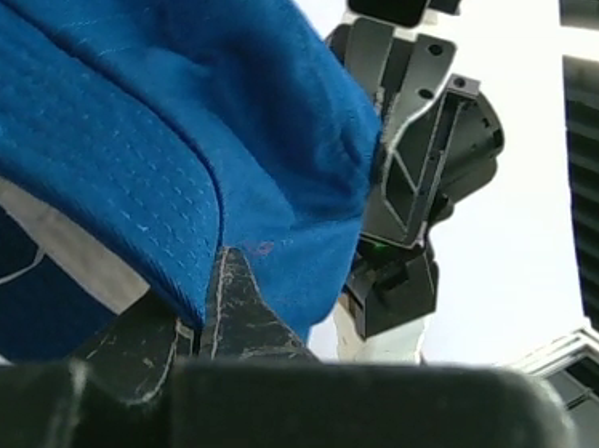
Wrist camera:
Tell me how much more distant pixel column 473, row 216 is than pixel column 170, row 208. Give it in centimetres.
about 83.9 centimetres

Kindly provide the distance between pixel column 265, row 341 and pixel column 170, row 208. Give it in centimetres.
about 4.3 centimetres

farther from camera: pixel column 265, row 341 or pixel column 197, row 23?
pixel column 197, row 23

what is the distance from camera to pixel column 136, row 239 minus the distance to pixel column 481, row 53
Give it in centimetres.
about -75.0 centimetres

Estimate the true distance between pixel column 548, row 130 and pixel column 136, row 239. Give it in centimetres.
about 94.4 centimetres

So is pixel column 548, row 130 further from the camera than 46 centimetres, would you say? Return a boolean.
true

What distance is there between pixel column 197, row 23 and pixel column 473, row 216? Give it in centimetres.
about 83.2 centimetres

